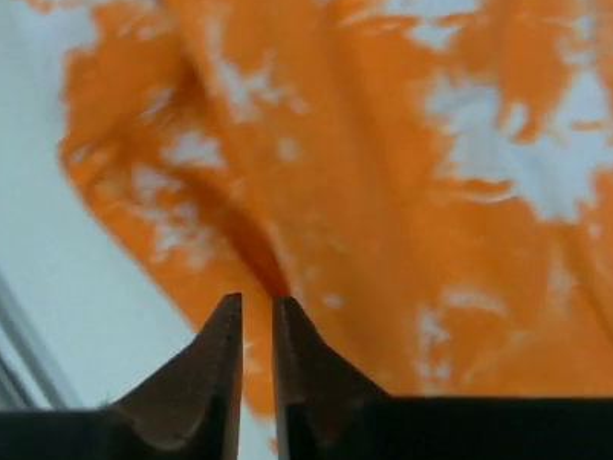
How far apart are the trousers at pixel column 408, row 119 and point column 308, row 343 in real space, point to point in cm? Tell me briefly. Close to 12.6 cm.
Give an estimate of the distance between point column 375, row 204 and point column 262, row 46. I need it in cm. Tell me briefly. Around 6.7 cm, point to point.
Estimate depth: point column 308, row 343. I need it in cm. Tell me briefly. 10.8 cm or so.
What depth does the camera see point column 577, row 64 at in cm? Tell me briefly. 21.0 cm, roughly.
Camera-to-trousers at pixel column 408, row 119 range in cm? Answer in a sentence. Its depth is about 21.3 cm.
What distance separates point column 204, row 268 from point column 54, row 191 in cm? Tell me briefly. ~9.2 cm
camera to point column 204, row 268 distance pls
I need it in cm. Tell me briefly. 22.2 cm.
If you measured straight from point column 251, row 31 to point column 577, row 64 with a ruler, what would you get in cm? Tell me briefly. approx 11.2 cm
